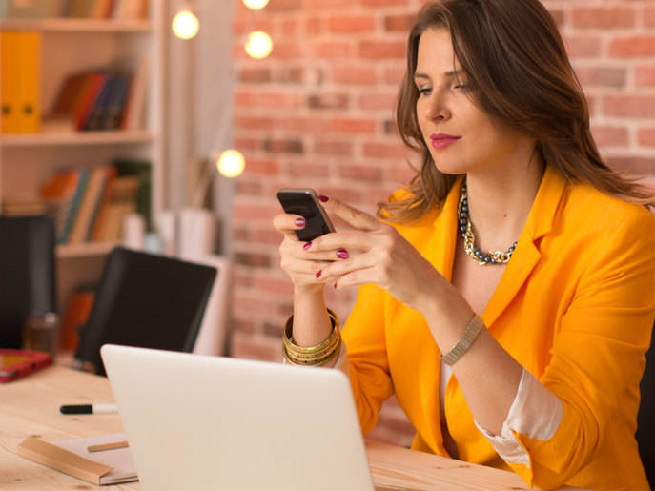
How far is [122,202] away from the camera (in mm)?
4447

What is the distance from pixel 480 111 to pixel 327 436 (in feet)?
2.50

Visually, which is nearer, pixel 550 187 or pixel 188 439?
pixel 188 439

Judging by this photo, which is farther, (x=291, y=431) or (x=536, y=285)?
(x=536, y=285)

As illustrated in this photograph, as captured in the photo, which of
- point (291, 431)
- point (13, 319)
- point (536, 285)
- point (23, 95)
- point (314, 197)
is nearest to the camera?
point (291, 431)

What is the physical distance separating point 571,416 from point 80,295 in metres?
3.08

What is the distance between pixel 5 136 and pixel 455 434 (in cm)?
274

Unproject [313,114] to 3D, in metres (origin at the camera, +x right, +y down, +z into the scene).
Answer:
(-0.05, -0.45, 3.91)

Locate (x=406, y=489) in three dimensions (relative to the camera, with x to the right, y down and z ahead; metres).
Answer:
(0.10, 0.31, 1.44)

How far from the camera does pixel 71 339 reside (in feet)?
14.2

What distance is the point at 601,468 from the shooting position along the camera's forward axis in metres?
1.71

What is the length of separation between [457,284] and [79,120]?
108 inches

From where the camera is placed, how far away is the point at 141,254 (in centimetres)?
258

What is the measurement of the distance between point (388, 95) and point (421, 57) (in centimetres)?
184

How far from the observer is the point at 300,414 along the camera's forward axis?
1.16m

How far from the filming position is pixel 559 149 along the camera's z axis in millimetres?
1839

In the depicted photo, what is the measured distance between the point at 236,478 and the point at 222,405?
0.34 ft

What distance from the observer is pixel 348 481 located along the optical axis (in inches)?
46.6

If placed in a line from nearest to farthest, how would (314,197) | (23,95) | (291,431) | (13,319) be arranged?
(291,431) → (314,197) → (13,319) → (23,95)

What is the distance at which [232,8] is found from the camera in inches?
173

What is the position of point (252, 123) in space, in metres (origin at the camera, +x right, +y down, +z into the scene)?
(-0.28, -0.45, 4.12)

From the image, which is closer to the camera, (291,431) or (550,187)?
(291,431)

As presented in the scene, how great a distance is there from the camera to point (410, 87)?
196 cm
